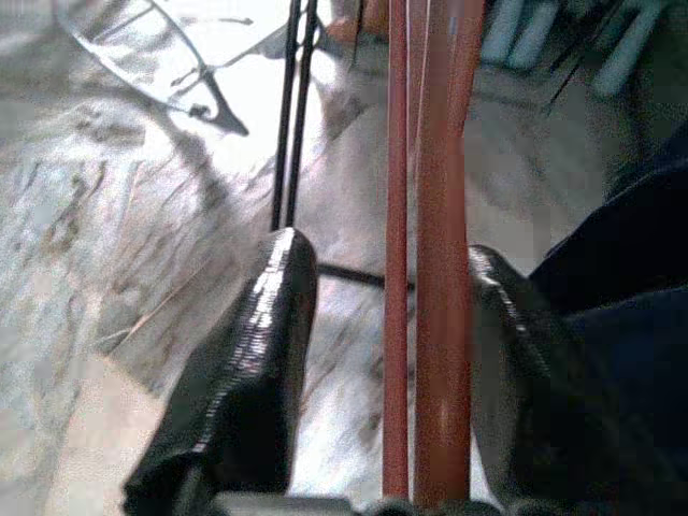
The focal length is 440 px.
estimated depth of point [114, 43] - 1118 millimetres
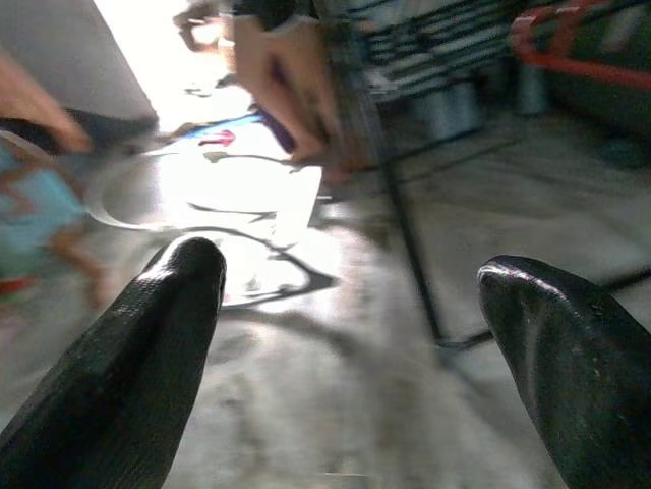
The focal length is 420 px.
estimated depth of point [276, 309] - 1058 millimetres
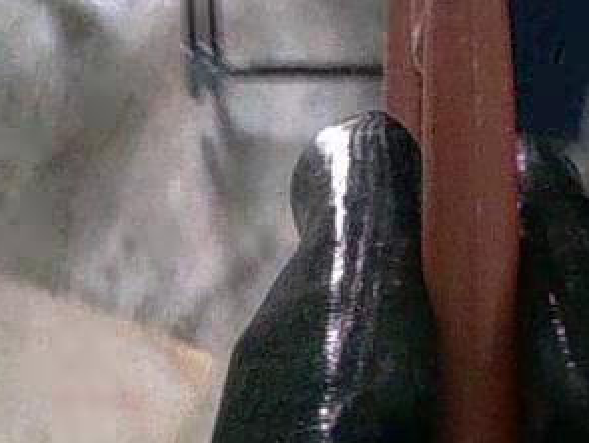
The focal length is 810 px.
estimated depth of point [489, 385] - 63 millimetres
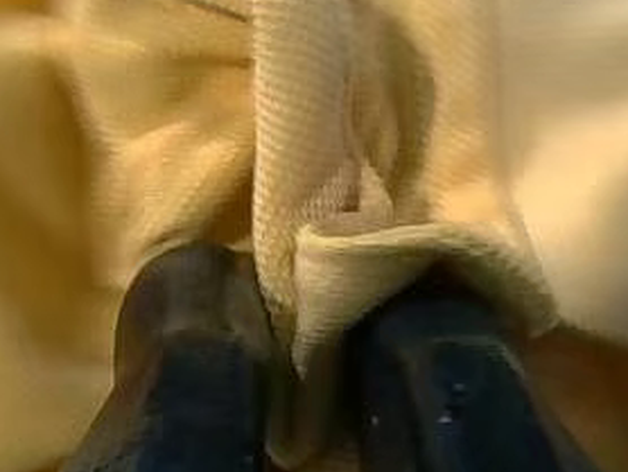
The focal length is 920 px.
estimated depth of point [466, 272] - 82 millimetres
